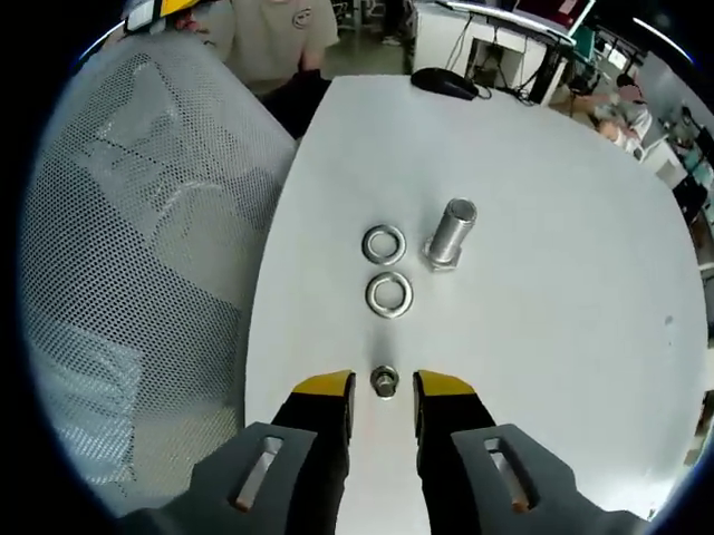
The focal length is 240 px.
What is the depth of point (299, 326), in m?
0.17
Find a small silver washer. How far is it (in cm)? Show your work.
Location: (383, 229)
Opposite edges: (363, 245), (405, 245)
Span in pixels = 405 − 363 = 42 px
Real span ≈ 3.5 cm
Depth = focal length × real span / span in pixels = 240 × 3.5 / 42 = 20.0 cm
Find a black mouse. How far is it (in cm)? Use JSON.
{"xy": [432, 78], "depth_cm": 27.5}
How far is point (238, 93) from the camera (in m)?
0.16
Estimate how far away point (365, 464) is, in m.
0.13
